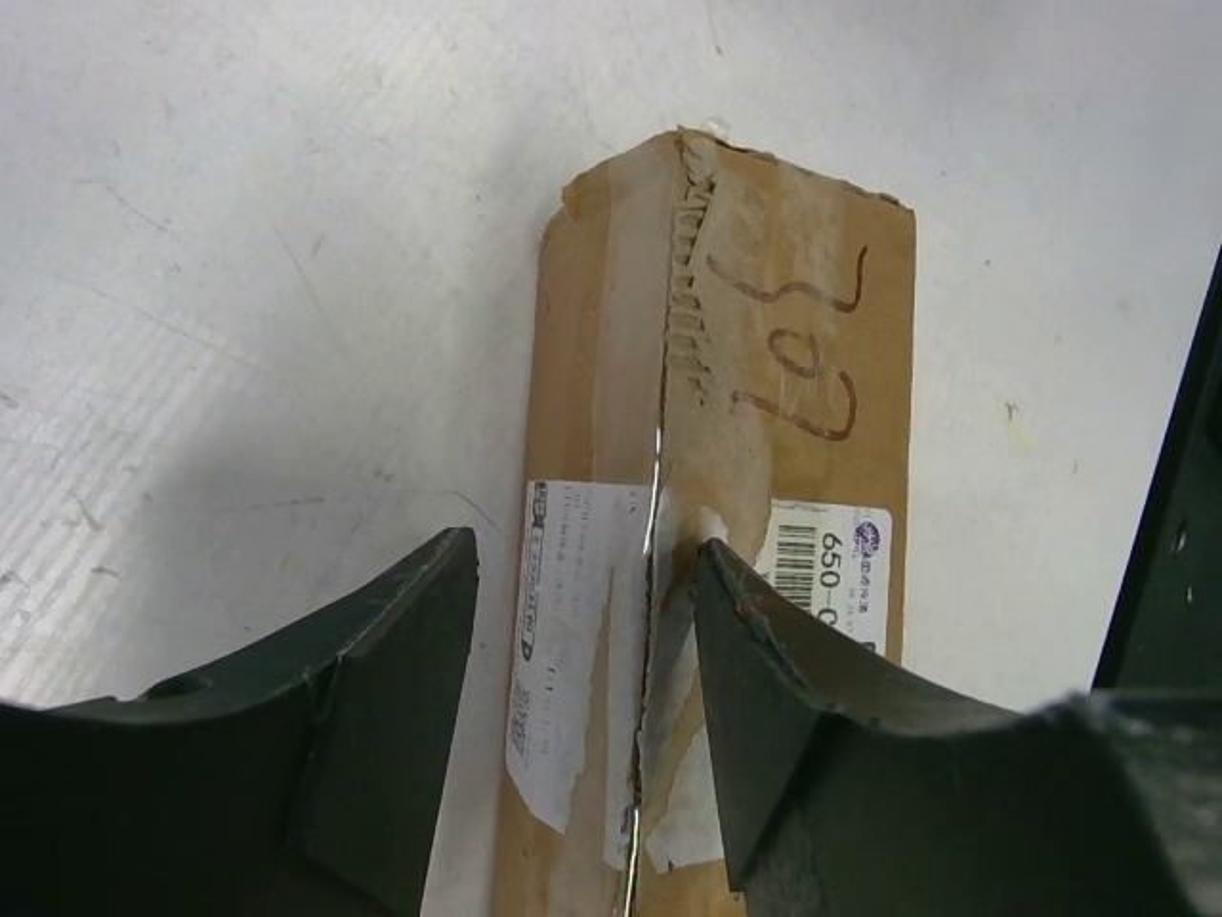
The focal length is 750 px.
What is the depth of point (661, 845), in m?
0.15
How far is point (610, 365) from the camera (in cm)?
16.5
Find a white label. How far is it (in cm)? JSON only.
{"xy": [583, 539], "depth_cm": 16.4}
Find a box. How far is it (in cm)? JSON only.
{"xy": [722, 377], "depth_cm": 15.7}
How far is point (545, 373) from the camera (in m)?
0.20
